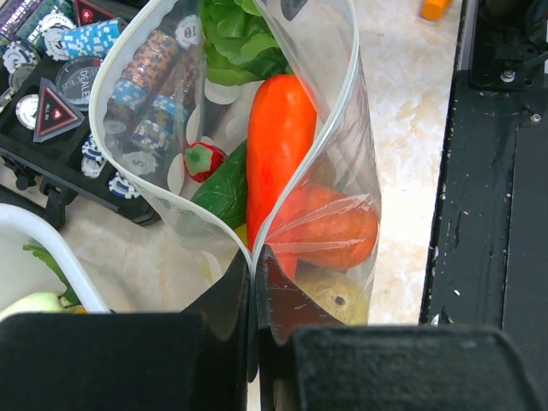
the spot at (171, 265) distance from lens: 382 mm
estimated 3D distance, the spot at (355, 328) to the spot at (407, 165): 384 mm
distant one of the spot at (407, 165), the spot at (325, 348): the spot at (407, 165)
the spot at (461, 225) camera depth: 365 mm
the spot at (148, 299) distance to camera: 373 mm
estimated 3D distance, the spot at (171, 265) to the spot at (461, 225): 292 mm
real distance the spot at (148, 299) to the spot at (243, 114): 234 mm
